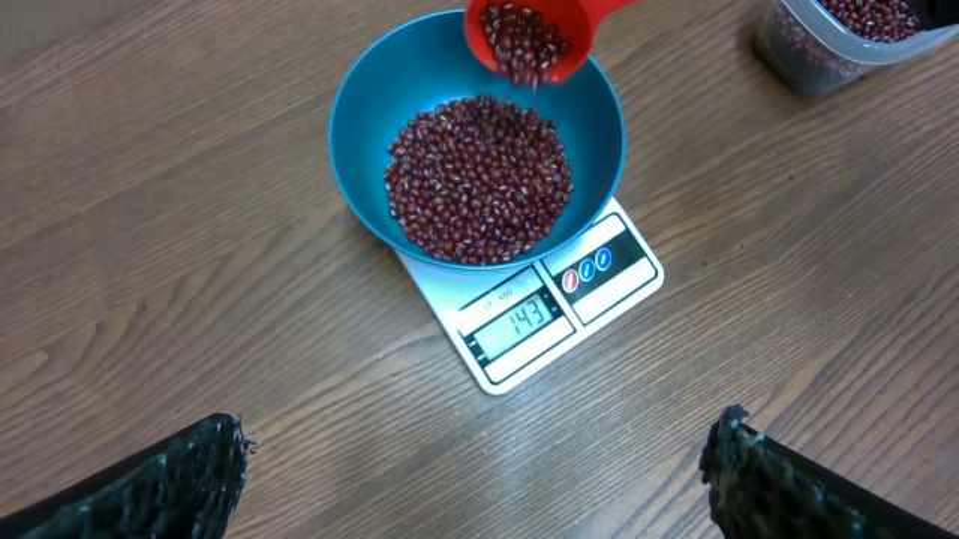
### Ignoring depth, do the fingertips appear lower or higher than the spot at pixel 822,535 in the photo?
higher

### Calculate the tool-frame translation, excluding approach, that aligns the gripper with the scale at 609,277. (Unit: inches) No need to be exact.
right 4 in, then down 3 in

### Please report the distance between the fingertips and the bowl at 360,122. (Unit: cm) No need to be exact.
25 cm

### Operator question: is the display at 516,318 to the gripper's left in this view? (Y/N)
N

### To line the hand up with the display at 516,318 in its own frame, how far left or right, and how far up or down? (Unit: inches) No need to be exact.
right 1 in, then down 4 in

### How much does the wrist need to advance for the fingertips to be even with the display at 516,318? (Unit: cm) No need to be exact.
21 cm

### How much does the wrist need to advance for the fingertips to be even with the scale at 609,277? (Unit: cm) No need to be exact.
23 cm

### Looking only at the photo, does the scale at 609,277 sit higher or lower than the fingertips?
higher

